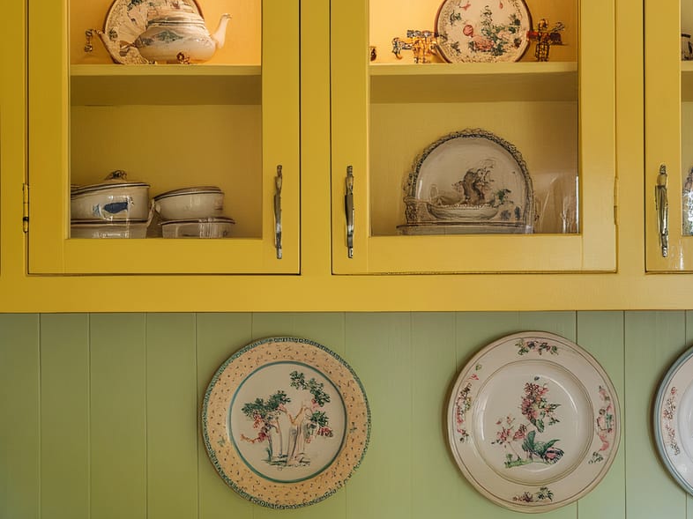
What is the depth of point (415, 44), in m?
1.414
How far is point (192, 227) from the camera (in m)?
1.399
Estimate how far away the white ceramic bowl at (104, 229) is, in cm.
139.9
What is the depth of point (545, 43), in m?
1.407
